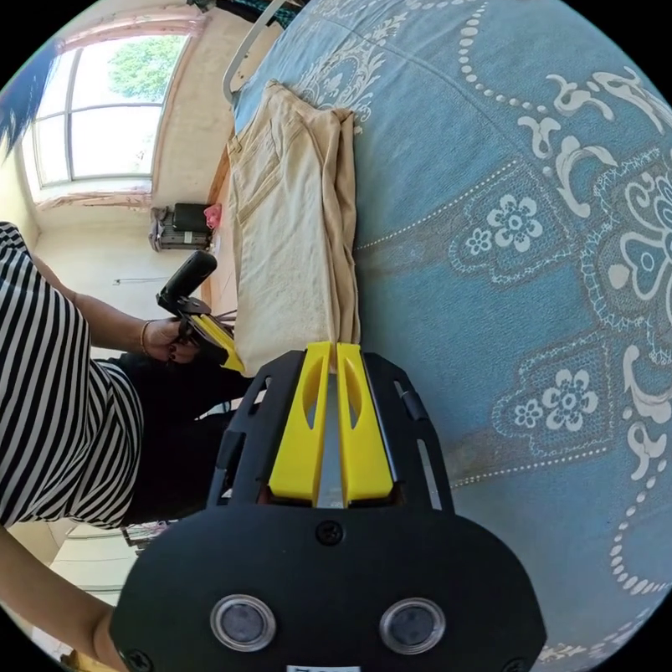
What distance separates the surface at (495, 218) from the camera? Roughly is fine. It's about 13 cm away.
Give the depth of the surface at (284, 428) relative to the camera. Roughly is fine. About 7 cm from the camera.
Give me the depth of the surface at (354, 463). Roughly is fine. About 6 cm from the camera.
How far is the surface at (393, 433) from where the picture was taken? Roughly is fine. It's roughly 7 cm from the lens.
quick q: the surface at (144, 273) farther from cam than the surface at (248, 441)? yes
Estimate the distance from the camera to the surface at (354, 146). Roughly is fine. Looks like 22 cm.
Between the surface at (354, 146) and the surface at (248, 441), what's the distance? Roughly is fine. ~29 cm
